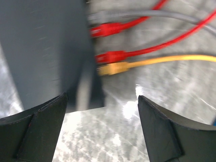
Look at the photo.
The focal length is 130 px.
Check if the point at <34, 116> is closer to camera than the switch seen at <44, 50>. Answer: Yes.
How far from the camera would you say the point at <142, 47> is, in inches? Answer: ~6.5 in.
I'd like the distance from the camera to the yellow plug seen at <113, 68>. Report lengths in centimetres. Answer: ~14.9 cm.
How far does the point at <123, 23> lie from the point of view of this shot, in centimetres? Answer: ~15.2 cm.
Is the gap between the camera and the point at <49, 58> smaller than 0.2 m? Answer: Yes.
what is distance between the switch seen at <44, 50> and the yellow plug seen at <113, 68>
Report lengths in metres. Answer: ~0.078 m.
